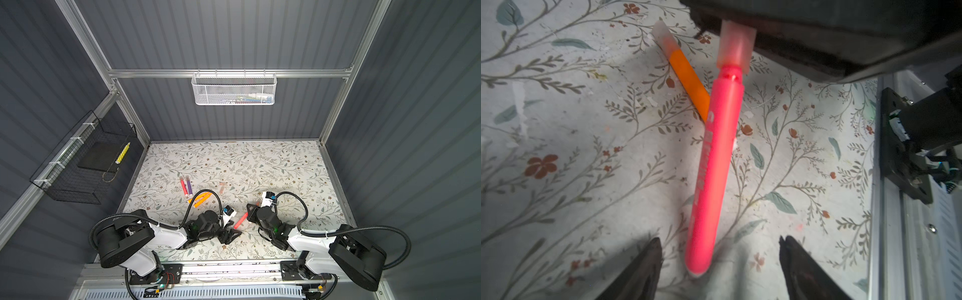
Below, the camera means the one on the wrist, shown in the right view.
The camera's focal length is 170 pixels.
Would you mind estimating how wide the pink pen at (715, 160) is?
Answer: 0.014 m
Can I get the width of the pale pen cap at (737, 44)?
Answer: 0.014 m
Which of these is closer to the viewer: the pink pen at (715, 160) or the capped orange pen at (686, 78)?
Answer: The pink pen
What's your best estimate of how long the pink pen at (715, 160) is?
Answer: 0.114 m
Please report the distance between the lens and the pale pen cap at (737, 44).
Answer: 0.069 m
